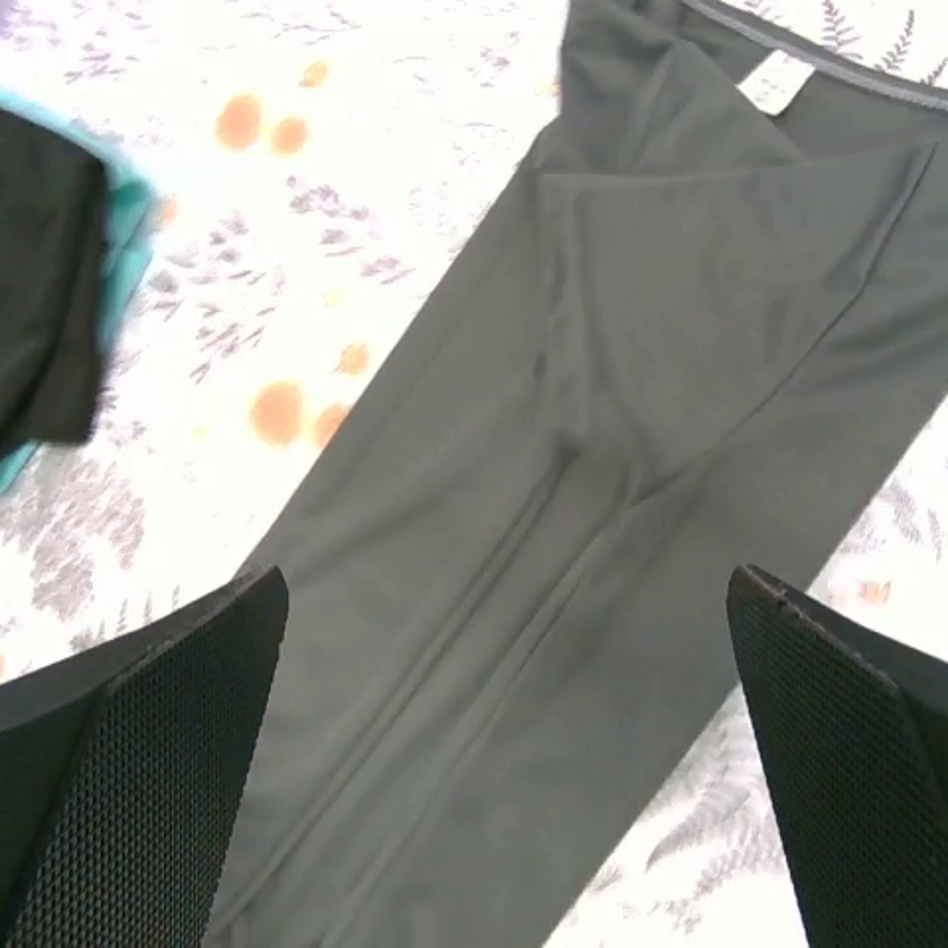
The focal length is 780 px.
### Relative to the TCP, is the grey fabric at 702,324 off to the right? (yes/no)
Yes

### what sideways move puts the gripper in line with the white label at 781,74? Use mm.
120 mm right

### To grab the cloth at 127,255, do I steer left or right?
Left

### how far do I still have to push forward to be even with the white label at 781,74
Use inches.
10.9 in

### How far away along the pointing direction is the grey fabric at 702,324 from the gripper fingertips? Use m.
0.191 m

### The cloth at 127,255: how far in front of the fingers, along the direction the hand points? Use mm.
320 mm

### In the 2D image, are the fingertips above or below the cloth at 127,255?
Below

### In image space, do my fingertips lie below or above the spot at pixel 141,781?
Above

